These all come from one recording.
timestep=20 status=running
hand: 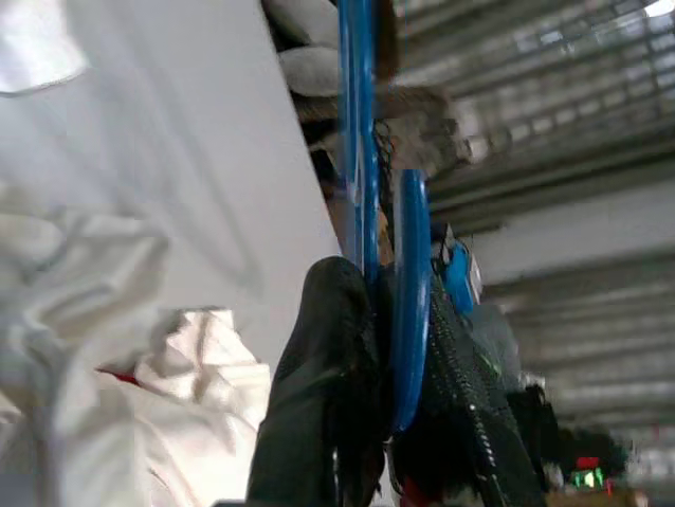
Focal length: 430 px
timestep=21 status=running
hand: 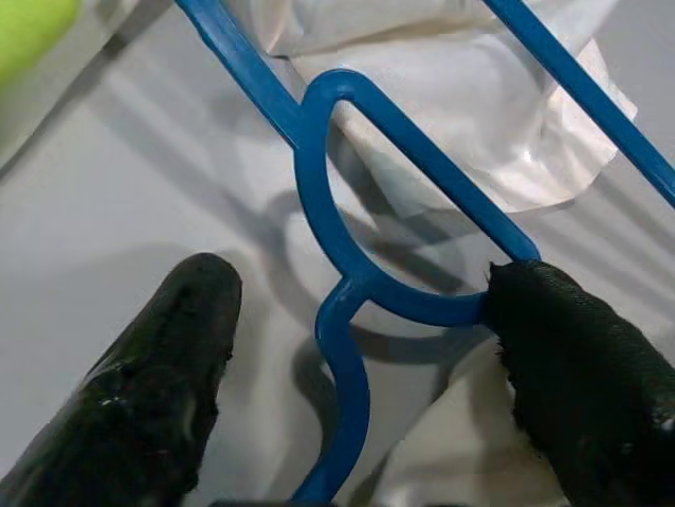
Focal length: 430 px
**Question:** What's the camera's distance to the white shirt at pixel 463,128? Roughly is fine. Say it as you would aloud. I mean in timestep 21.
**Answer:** One hundred thirty-nine millimetres

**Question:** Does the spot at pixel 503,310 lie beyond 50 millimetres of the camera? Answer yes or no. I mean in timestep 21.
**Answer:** Yes

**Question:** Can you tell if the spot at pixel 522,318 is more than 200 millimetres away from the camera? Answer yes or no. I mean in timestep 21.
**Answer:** No

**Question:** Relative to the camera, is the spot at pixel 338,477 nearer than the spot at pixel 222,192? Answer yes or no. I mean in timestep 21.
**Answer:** Yes

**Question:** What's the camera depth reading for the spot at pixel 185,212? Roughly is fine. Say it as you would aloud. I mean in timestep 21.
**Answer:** One hundred twelve millimetres

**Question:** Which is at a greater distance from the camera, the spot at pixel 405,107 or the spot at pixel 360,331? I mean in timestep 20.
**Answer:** The spot at pixel 405,107

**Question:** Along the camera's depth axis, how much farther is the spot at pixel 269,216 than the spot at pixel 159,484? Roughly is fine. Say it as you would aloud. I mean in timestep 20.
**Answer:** Two hundred forty-eight millimetres

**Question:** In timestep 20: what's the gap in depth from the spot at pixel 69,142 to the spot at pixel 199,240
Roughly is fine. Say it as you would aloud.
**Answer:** Eighty-six millimetres

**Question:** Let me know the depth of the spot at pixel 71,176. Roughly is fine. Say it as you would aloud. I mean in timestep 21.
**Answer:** One hundred six millimetres

